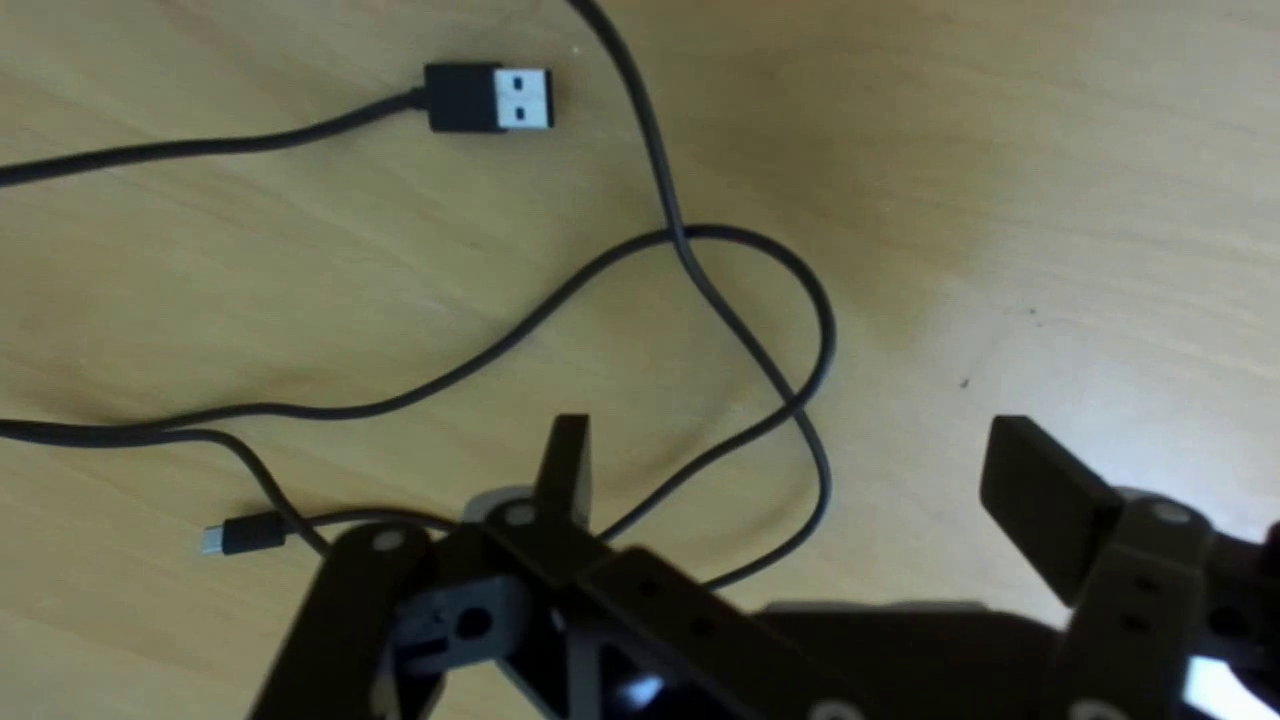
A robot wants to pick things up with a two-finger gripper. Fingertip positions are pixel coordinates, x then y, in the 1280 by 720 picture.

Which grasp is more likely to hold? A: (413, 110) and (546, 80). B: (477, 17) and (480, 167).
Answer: B

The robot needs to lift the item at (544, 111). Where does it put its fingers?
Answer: [[470, 8], [487, 175]]

